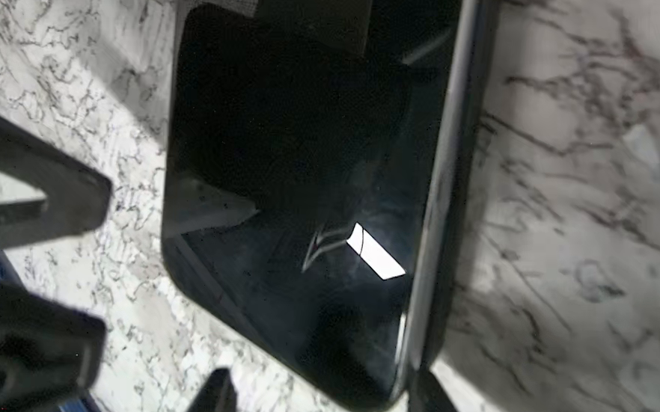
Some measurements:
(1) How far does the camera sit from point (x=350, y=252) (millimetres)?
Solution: Around 106 millimetres
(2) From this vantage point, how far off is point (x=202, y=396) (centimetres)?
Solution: Around 9.1 centimetres
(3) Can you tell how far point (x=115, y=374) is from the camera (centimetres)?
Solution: Around 20.0 centimetres
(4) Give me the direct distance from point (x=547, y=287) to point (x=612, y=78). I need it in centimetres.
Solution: Around 3.6 centimetres
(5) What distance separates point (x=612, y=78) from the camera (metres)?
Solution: Around 0.078 metres
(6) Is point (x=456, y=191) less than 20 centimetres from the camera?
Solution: Yes
